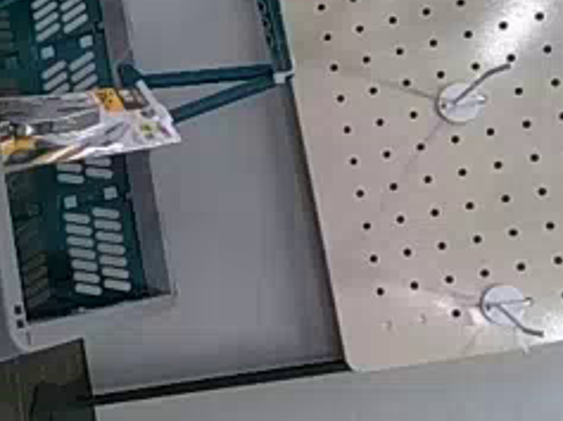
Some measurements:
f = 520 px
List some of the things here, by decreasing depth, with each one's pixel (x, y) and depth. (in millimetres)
- white pegboard hook: [454, 103], 436 mm
- white pegboard hook: [504, 305], 425 mm

